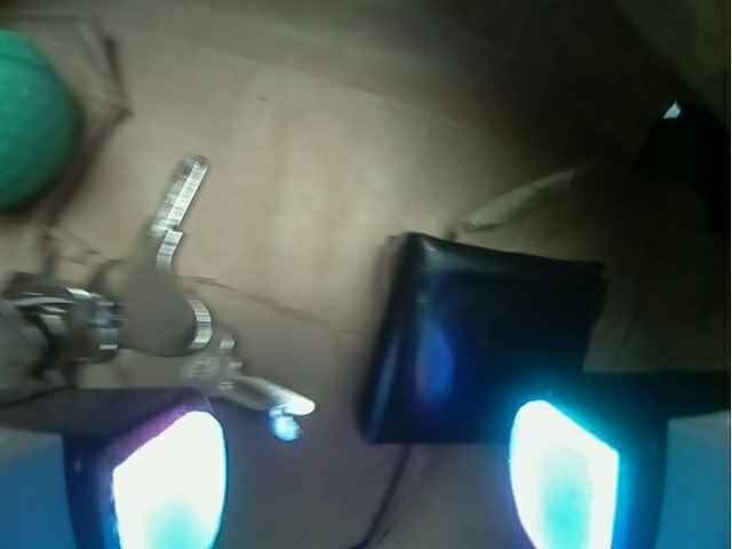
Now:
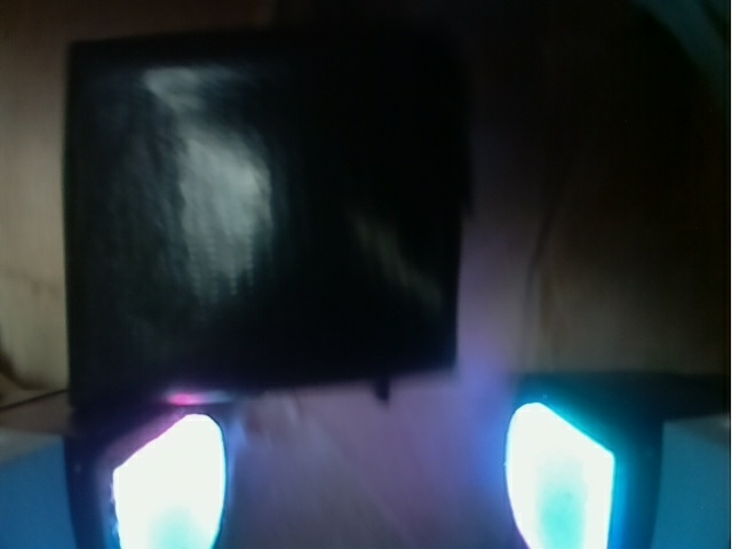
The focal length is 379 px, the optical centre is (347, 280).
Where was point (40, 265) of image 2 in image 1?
[296, 295]
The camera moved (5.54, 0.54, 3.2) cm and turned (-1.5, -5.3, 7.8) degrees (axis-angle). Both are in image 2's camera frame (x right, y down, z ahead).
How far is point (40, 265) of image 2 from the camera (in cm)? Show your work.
In image 1: (296, 295)
Lens distortion: too large to triangulate
Depth by eye ≈ 6.8 cm
